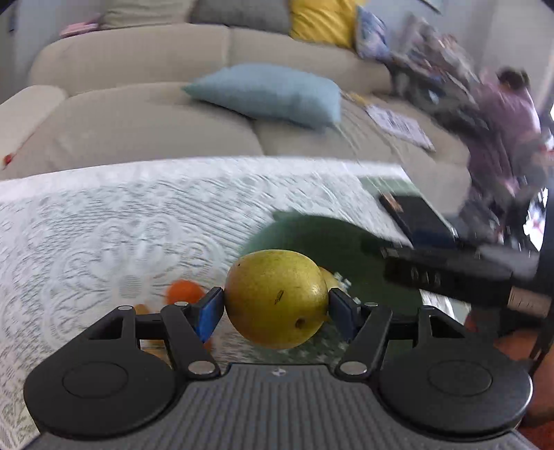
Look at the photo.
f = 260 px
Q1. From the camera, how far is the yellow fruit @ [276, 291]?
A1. 133 mm

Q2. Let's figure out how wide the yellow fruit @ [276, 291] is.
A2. 58 mm

